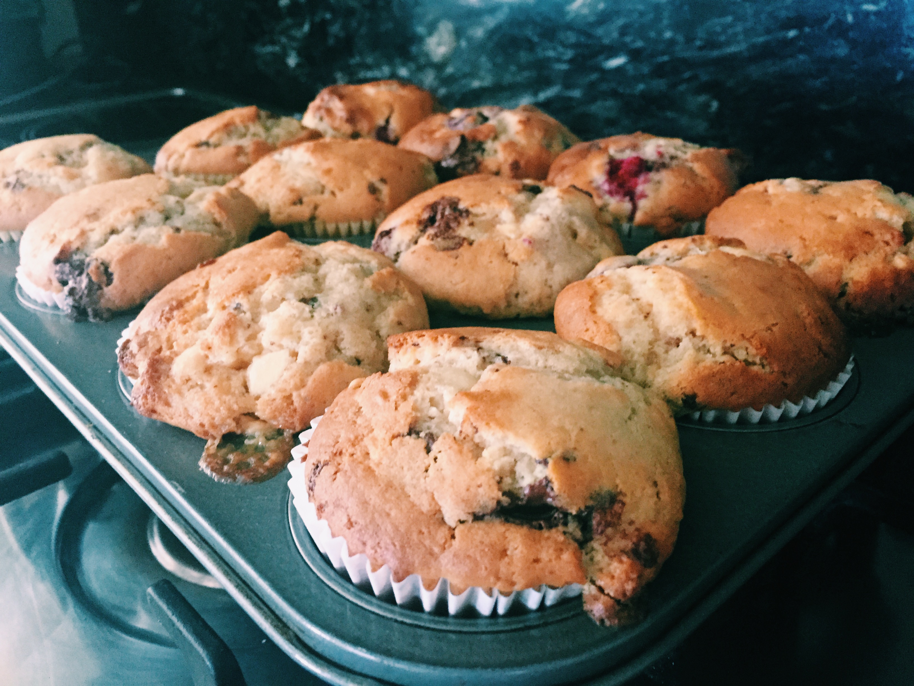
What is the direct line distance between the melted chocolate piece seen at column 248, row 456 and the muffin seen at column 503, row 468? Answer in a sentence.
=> The distance separating the melted chocolate piece seen at column 248, row 456 and the muffin seen at column 503, row 468 is roughly 7.1 cm.
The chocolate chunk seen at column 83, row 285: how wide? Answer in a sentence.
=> For the chocolate chunk seen at column 83, row 285, the width is 1.6 cm.
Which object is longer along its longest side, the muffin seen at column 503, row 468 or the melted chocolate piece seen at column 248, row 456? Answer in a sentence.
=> Taking the muffin seen at column 503, row 468 and the melted chocolate piece seen at column 248, row 456 at their real sizes, the bigger is the muffin.
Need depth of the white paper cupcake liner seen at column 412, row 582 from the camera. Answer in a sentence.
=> The z-distance from the camera to the white paper cupcake liner seen at column 412, row 582 is 15.7 cm.
